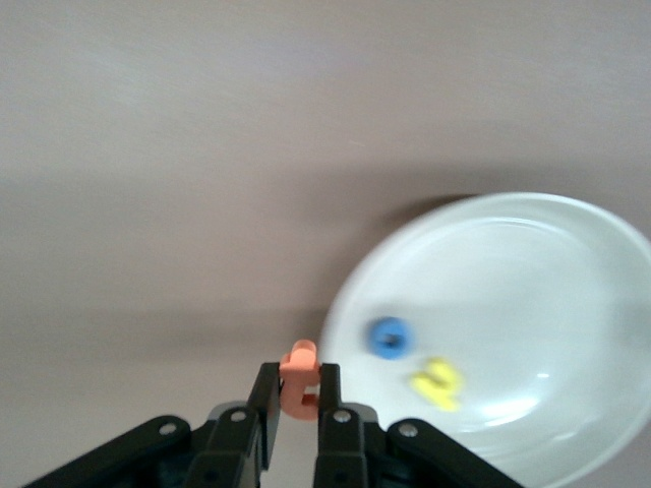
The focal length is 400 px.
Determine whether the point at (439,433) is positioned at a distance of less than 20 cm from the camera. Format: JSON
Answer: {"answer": true}
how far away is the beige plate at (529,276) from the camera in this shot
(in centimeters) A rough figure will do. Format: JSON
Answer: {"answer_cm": 23}
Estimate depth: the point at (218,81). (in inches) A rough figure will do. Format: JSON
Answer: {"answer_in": 8}
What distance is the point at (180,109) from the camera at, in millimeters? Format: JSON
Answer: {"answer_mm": 206}
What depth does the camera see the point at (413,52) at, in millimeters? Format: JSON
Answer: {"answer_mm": 200}
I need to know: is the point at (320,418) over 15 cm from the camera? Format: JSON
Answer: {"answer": false}
